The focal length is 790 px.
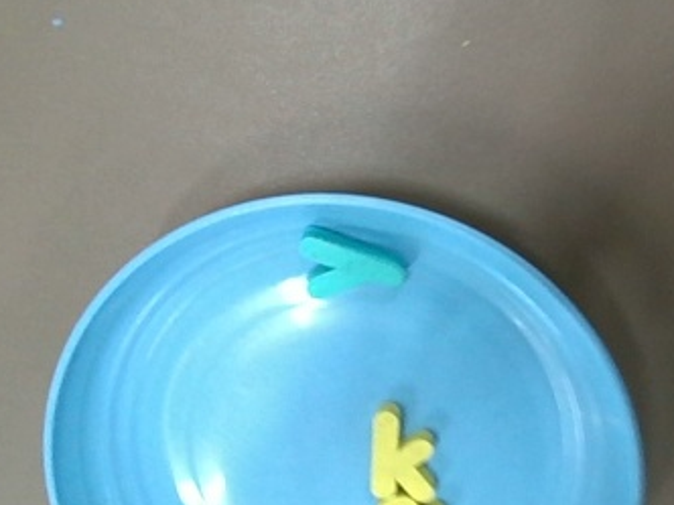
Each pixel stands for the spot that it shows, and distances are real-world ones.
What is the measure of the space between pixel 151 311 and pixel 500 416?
0.122m

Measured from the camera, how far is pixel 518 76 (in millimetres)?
240

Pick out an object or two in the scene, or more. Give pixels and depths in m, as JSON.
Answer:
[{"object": "blue plate", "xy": [147, 372], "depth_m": 0.279}]

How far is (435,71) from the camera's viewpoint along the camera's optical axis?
24.4 centimetres

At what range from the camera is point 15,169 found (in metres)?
0.278

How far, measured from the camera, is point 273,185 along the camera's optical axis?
0.863 ft

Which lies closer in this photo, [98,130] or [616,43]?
[616,43]

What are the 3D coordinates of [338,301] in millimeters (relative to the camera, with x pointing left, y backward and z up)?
(-1, -262, -16)

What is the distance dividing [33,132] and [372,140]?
0.371ft

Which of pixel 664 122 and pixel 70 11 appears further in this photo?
pixel 70 11

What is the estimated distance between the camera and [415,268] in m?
0.252

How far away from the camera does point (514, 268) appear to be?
23.1 centimetres

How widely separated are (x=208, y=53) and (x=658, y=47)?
0.461 feet

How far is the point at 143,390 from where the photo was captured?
0.924ft

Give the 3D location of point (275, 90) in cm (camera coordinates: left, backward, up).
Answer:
(1.9, -25.5, 5.2)

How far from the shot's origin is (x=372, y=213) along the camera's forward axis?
237mm

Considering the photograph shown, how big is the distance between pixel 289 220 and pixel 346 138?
1.29 inches

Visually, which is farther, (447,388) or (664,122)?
(447,388)
